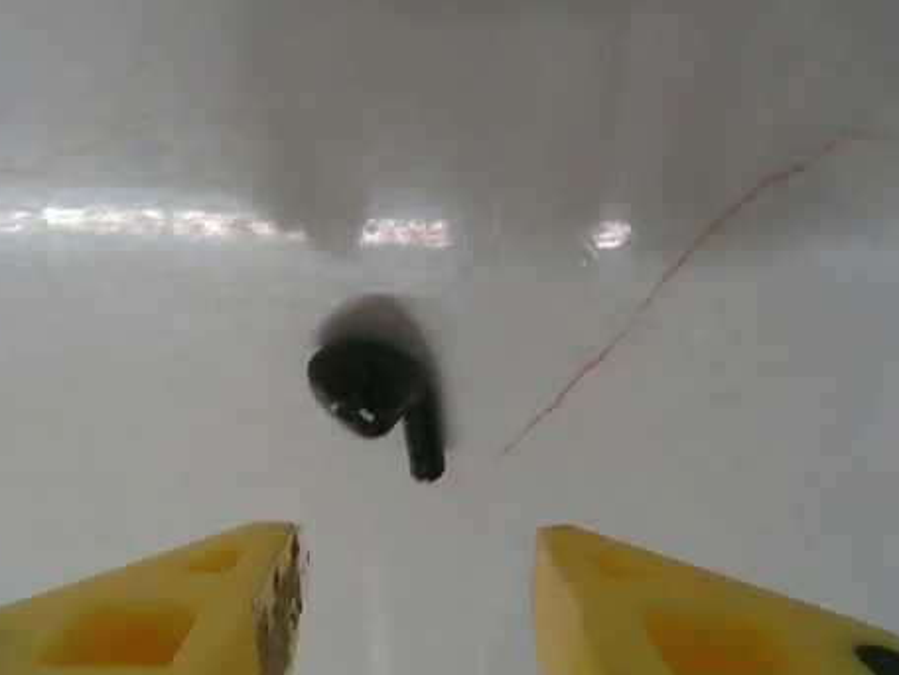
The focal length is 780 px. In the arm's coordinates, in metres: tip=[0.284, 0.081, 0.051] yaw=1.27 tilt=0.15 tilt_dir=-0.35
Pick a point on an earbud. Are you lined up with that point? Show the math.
Earbud: at (367, 381)
Where the gripper would land: (418, 379)
Gap right in the image: about -0.007 m
Gap up in the image: about 0.002 m
Image right, in the arm's axes = (cos(yaw), sin(yaw)) = (cos(1.27), sin(1.27)) = (0.296, 0.955)
Image up, in the arm's axes = (-sin(yaw), cos(yaw)) = (-0.955, 0.296)
Move = gap right * image right + gap up * image up = -0.007 * (0.296, 0.955) + 0.002 * (-0.955, 0.296) = (-0.004, -0.006) m
New position = tip + move = (0.284, 0.081) + (-0.004, -0.006) = (0.280, 0.075) m
Length of the move = sqrt((-0.004)^2 + (-0.006)^2) = 0.007 m
Lined up (within 0.02 m)? 0.007 < 0.02, so yes
